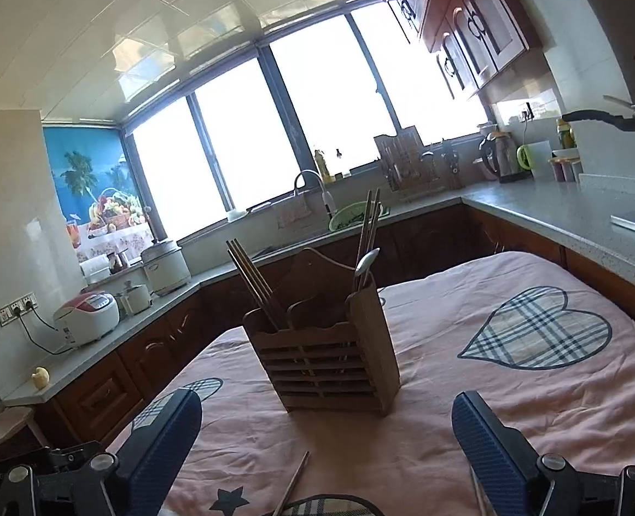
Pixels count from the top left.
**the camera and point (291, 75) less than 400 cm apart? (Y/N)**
Y.

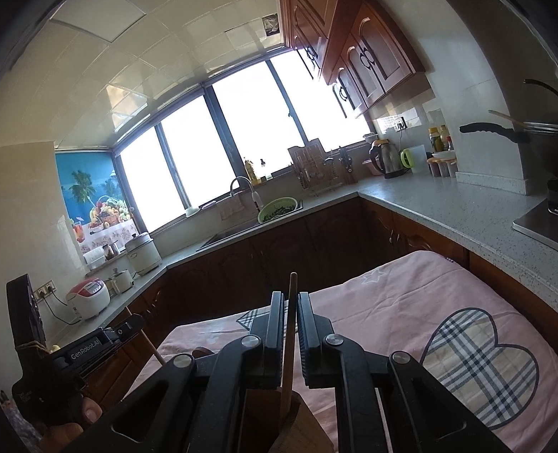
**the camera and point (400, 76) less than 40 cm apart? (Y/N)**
N.

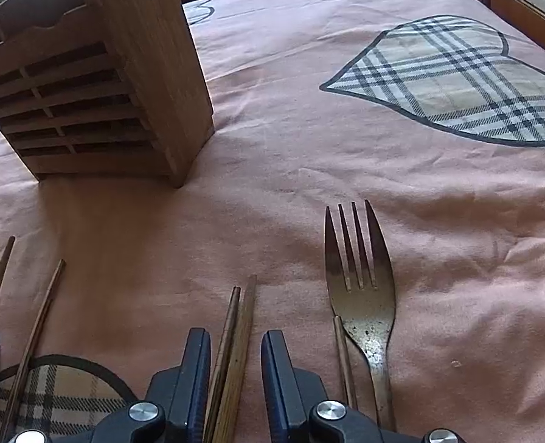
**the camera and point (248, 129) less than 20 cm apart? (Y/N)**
N.

